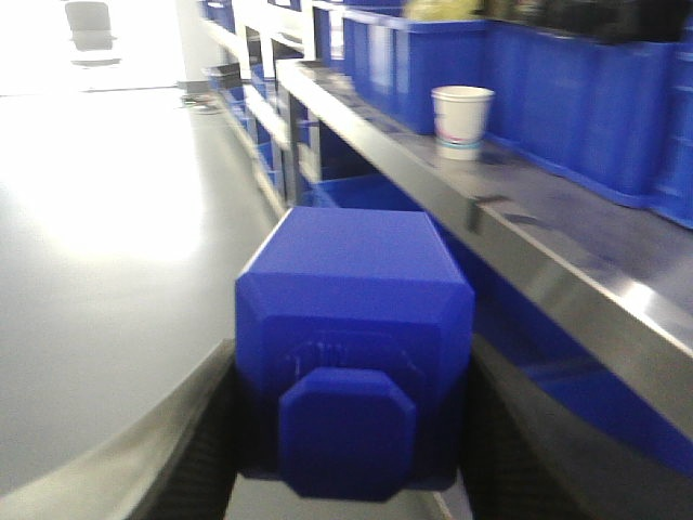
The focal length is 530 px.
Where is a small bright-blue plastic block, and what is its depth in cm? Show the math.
Pixel: (352, 313)
Edges: (235, 349), (468, 360)
Apparent size = √((468 − 235)² + (360 − 349)²) = 233 px
Real size ≈ 4.8 cm
Depth = focal length × real size ÷ apparent size = 530 × 4.8 ÷ 233 = 10.9 cm
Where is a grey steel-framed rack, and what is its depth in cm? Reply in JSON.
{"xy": [541, 272], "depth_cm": 50.0}
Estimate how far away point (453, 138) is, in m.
0.769
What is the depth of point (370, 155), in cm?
89.8
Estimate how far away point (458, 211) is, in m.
0.636
